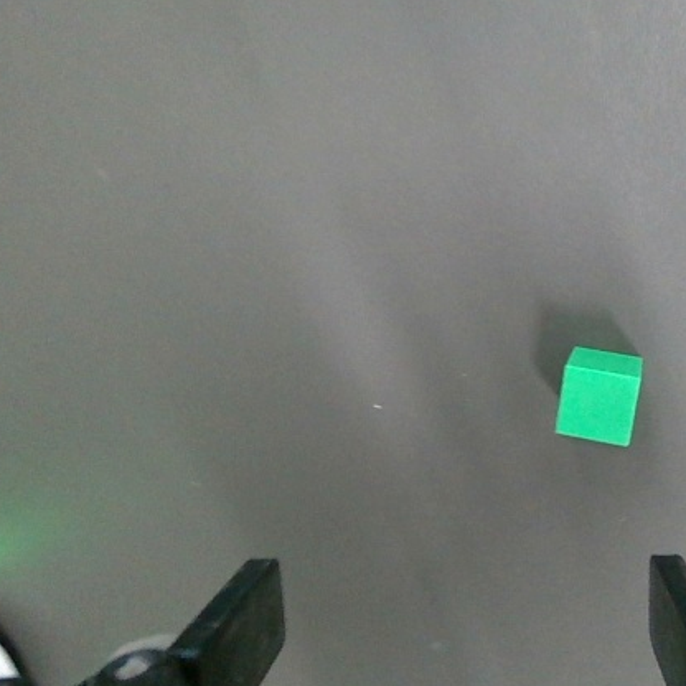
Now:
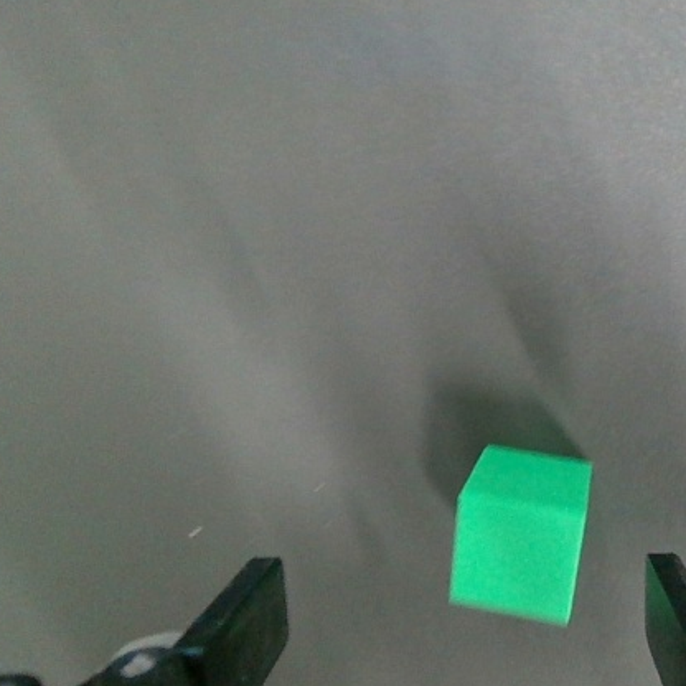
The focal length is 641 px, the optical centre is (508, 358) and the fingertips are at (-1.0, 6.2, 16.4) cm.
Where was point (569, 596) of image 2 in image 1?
[629, 427]
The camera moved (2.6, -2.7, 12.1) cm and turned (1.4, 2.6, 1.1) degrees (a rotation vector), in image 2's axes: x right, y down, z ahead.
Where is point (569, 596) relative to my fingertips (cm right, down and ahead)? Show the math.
In image 1: (629, 427)
Lens distortion: small
Corrected for the turn = (629, 427) rotated by (-1.4, -2.6, -1.1) degrees = (601, 440)
Disparity in y = 440 − 596 = -156 px
Pixels from centre = 440 − 358 = 82 px
Depth = (focal length × move down − pixels from centre × move ahead) / disparity = (641 × (-2.7) − 82 × 12.1) / (-156) = (-1730.7 − 992.2) / (-156) = -2722.9 / (-156) = 17.5 cm
Right of the camera = (x − centre x) × depth / focal length = (569 − 508) × 17.5 / 641 = 1.7 cm
Down from the camera = (y − centre y) × depth / focal length = (596 − 358) × 17.5 / 641 = 6.5 cm
Offset = (right, down, depth) − fingertips = (1.7, 6.5, 17.5) − (-1.0, 6.2, 16.4) = (2.7, 0.3, 1.1) cm
Between the fingers? maybe
